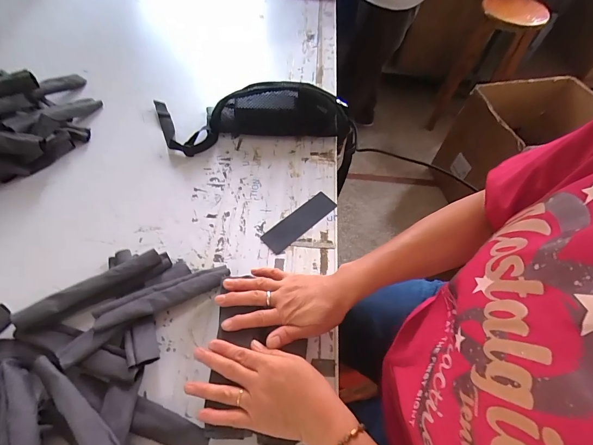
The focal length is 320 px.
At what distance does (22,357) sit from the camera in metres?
0.41

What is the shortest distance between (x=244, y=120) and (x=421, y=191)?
4.057 ft

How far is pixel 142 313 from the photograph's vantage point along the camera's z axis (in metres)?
0.43

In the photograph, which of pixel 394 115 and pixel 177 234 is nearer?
pixel 177 234

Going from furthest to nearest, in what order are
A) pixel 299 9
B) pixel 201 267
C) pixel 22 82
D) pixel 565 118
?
pixel 565 118 > pixel 299 9 > pixel 22 82 > pixel 201 267

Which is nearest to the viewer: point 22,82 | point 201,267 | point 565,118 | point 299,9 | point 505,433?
point 505,433

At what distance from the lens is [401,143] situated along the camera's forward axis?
6.489 ft

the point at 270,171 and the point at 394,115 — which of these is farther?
the point at 394,115

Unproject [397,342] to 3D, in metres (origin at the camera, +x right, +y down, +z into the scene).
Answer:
(0.138, 0.164, 0.436)

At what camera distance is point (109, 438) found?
1.114ft

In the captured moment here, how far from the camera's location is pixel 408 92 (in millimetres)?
1818

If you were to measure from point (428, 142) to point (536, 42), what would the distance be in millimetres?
795

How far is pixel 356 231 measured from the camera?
147.1cm

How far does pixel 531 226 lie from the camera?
0.27m

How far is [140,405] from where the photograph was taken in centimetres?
38.9

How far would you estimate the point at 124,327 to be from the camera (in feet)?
1.38

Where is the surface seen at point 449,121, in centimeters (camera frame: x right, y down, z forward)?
(91.9, -60.9, 191.2)

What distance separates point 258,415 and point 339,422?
89 millimetres

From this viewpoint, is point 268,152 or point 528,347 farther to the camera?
point 268,152

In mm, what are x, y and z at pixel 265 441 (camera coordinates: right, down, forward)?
(-35, 248, 361)

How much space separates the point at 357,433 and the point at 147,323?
30.1 centimetres

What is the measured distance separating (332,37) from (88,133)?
0.70 metres

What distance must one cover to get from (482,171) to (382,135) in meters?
0.68
